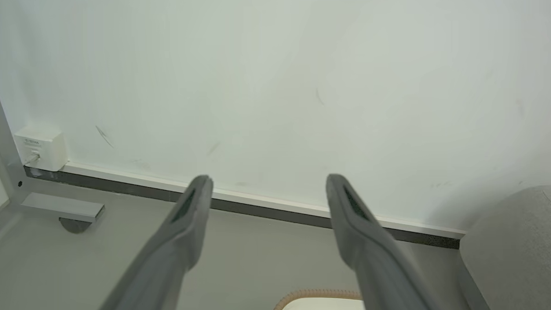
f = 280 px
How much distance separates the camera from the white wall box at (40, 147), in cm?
about 62.6 cm
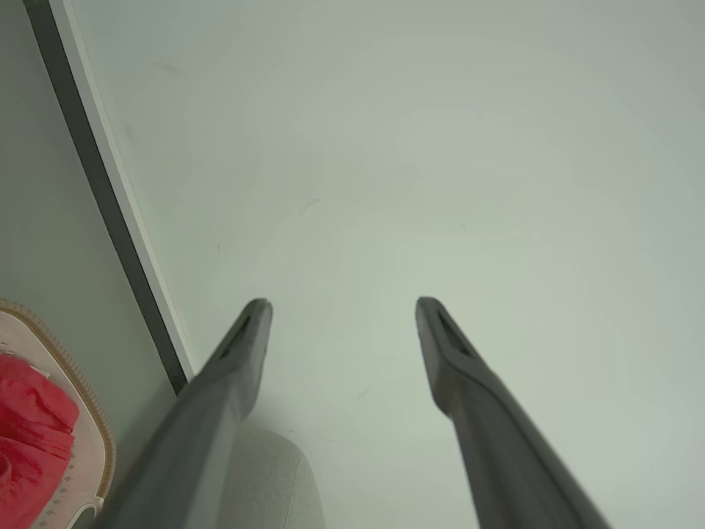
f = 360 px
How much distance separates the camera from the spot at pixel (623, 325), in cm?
about 64.1 cm
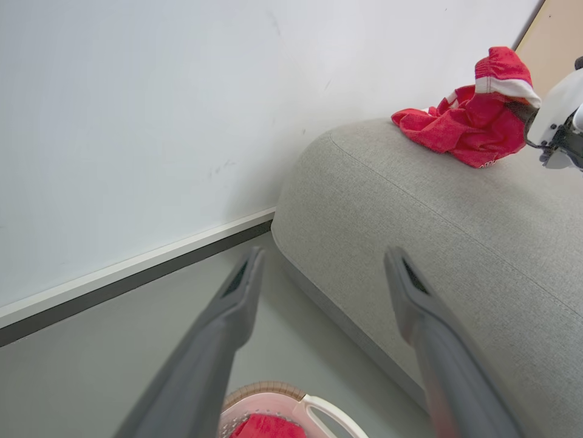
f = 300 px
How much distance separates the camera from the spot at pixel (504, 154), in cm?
about 40.4 cm
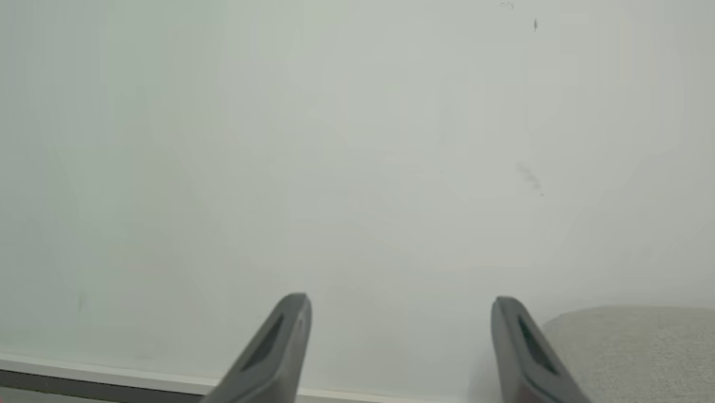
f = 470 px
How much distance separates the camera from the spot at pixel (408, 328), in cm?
about 64.1 cm
